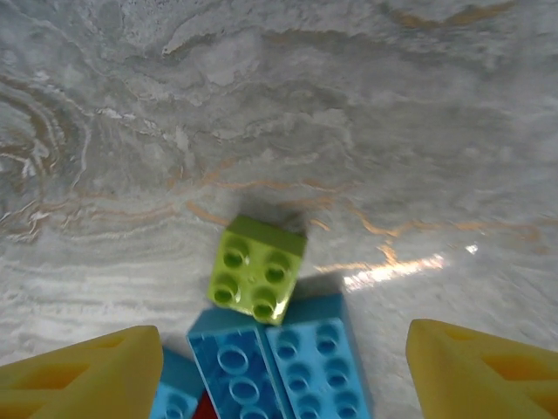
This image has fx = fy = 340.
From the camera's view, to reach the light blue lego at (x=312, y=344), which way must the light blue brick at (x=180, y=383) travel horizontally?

Right

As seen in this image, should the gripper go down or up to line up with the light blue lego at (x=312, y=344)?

Down

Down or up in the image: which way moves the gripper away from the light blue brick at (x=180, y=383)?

Up

